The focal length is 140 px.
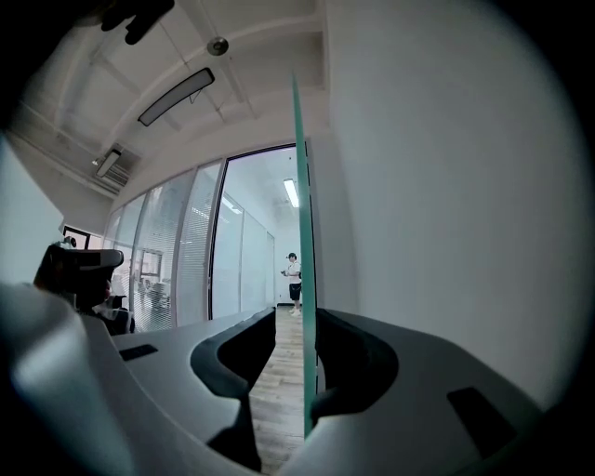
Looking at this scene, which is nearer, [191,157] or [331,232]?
[331,232]

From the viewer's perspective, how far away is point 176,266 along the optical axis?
114.6 cm

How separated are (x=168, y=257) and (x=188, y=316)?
0.66 m

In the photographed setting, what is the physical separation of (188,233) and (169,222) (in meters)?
0.42

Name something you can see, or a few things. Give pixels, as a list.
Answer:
- glass door (304,278)

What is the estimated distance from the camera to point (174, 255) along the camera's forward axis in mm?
1178

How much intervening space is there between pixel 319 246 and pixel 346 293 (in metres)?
0.36

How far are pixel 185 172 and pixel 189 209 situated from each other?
658 millimetres

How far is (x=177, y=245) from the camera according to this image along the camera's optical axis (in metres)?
1.20

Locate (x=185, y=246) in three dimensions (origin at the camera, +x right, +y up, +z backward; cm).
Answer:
(-109.8, -7.5, -118.3)

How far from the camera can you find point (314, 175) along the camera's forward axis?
43.42 inches

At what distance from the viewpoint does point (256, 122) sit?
56.53 inches

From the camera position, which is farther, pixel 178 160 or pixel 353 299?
pixel 178 160

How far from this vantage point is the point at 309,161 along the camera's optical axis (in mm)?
1146

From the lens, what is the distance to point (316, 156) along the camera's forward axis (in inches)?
45.10

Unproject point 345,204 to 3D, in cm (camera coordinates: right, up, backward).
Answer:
(36.8, 26.4, -100.2)

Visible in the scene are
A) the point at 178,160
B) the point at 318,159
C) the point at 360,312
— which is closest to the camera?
the point at 360,312

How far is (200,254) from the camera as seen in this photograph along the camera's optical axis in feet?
3.72
